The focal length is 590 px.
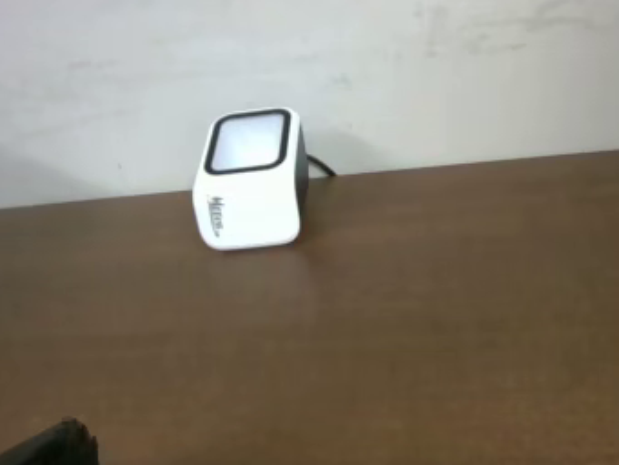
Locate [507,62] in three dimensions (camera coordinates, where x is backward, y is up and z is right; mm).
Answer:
(-556, 165, 193)

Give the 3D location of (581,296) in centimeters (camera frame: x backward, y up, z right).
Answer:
(-37.8, -4.3, 18.4)

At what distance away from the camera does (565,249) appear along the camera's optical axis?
43.3 cm

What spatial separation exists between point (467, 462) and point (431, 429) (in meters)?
0.028

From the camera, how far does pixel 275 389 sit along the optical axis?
361 mm

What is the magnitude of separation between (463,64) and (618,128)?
17.1 cm

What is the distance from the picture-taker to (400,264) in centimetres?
45.9

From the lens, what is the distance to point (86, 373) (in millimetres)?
414

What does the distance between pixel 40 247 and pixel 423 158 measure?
39.5 centimetres

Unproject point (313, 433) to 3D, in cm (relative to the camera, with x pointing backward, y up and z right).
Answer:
(-32.5, -11.0, 0.3)

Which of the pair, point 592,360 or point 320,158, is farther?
point 320,158

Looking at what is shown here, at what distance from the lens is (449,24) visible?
0.550m

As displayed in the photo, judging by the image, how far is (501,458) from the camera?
283 millimetres

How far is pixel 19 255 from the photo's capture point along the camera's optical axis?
603 mm

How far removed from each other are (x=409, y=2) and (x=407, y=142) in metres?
0.138

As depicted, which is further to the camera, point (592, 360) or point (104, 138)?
point (104, 138)

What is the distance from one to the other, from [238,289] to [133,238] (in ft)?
0.552

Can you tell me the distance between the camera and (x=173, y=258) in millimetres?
536

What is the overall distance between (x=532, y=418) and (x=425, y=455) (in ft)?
0.199

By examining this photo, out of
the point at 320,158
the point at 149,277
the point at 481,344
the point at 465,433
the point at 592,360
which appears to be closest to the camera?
the point at 465,433

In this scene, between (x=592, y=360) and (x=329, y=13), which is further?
(x=329, y=13)

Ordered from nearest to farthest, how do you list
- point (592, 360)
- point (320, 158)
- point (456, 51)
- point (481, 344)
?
1. point (592, 360)
2. point (481, 344)
3. point (456, 51)
4. point (320, 158)

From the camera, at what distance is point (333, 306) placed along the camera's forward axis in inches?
16.78
